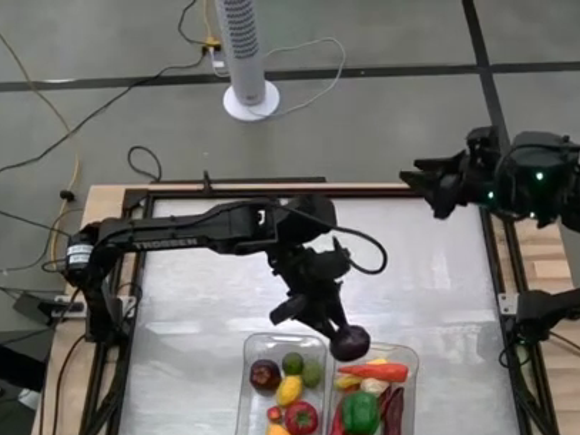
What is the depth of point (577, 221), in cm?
57.7
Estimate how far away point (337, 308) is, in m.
0.743
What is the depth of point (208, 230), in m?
0.657
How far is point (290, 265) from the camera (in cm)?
70.2
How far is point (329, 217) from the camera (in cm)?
67.1
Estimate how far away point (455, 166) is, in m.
0.705
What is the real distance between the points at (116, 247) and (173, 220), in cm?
8.7
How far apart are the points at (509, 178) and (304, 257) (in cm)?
31.4
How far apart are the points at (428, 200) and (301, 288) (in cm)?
23.1
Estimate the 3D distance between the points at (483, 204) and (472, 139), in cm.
9.5
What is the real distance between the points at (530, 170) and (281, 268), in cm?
37.2
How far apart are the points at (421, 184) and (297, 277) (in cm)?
23.1
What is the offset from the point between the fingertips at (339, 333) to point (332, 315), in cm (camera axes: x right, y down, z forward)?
-1.1, -2.6, 1.5
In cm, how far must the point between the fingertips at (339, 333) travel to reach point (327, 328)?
3.3
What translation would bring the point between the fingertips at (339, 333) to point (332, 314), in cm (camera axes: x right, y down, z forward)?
-1.1, -2.8, 1.5
